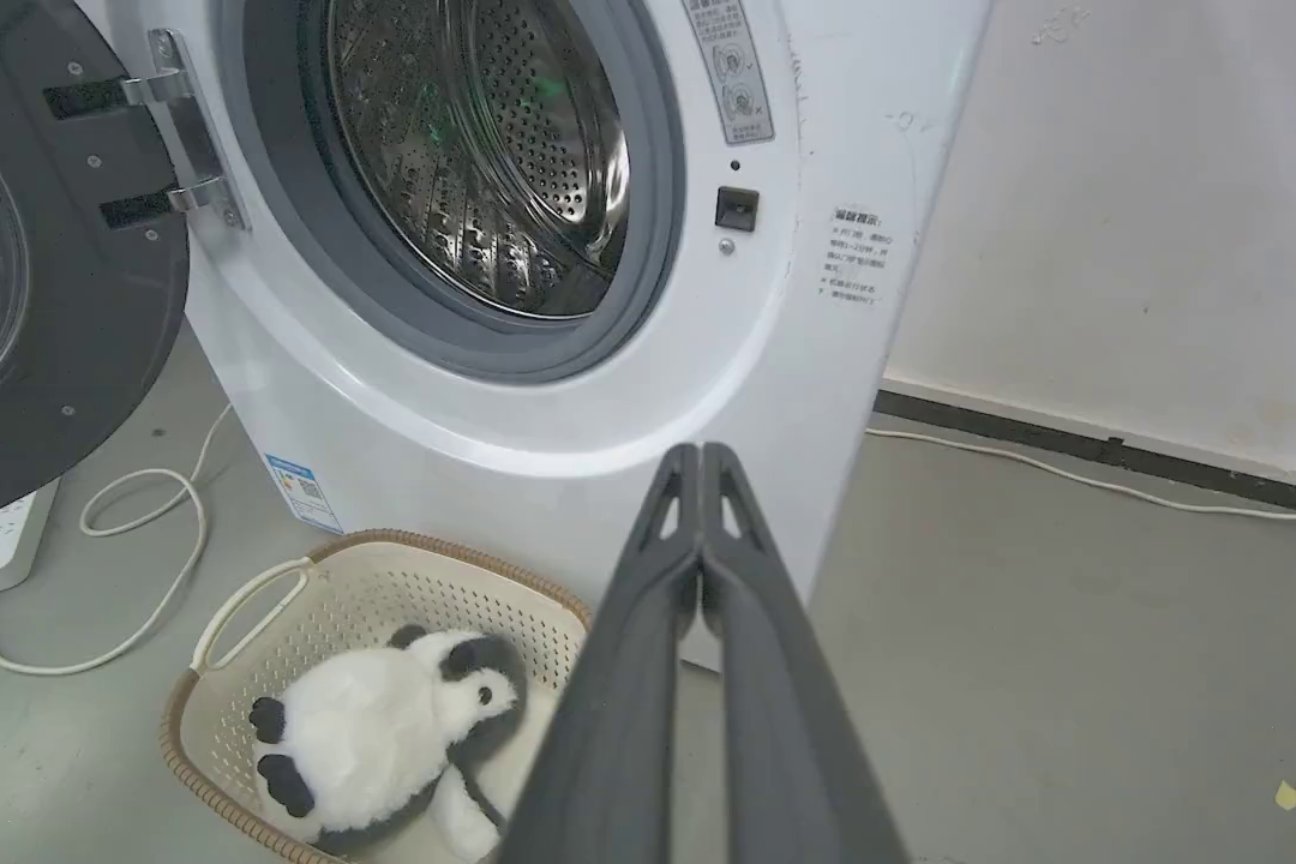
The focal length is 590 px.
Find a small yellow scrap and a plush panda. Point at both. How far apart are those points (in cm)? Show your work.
Small yellow scrap: at (1294, 793), depth ≈ 53.2 cm
Plush panda: at (366, 727), depth ≈ 44.3 cm
Offset across the image ≈ 84.8 cm
Depth offset = 53.2 - 44.3 = 8.9 cm
Total distance = sqrt(offset across the image^2 + depth offset^2) = sqrt(84.8^2 + 8.9^2) = 85.3 cm
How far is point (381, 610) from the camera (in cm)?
59.3
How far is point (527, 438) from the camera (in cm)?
49.3
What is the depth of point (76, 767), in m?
0.519
